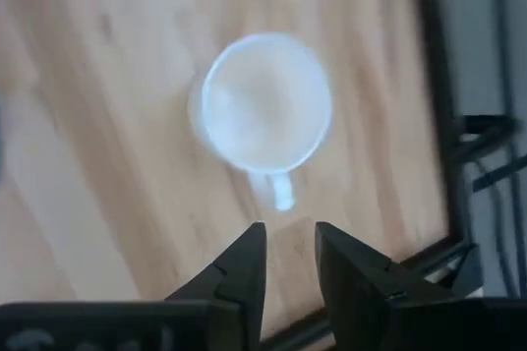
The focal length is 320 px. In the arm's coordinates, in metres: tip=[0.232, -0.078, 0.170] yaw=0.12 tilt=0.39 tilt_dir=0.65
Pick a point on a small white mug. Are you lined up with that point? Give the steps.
Small white mug: at (265, 104)
Going straight down, the gripper lands at: (201, 165)
Offset right in the picture ~ 0.059 m
Offset up in the picture ~ 0.054 m
Picture right, in the arm's axes = (cos(yaw), sin(yaw)) = (cos(0.12), sin(0.12)) = (0.993, 0.120)
Picture up, in the arm's axes = (-sin(yaw), cos(yaw)) = (-0.120, 0.993)
Move = offset right * picture right + offset up * picture up = 0.059 * (0.993, 0.120) + 0.054 * (-0.120, 0.993) = (0.052, 0.061) m
Goal = tip + move = (0.232, -0.078) + (0.052, 0.061) = (0.284, -0.017) m
Distance to move = sqrt(0.052**2 + 0.061**2) = 0.080 m
Lined up (within 0.02 m)? 0.080 >= 0.02, so no
